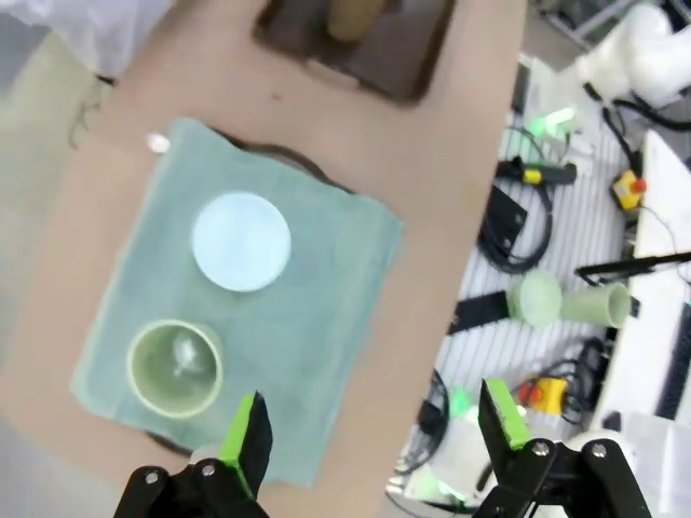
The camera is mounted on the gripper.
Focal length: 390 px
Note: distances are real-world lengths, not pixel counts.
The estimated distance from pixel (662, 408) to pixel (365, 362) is 39.4 inches.
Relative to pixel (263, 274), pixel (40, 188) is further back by 24.2 inches.
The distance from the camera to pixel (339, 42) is 21.1 inches.
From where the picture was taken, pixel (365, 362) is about 21.0 inches away.
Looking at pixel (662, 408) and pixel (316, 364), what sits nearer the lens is pixel (316, 364).
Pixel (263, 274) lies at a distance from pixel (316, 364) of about 5.6 inches.
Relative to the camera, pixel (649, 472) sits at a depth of 23.7 inches.
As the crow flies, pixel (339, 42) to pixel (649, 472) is 40.9 inches.
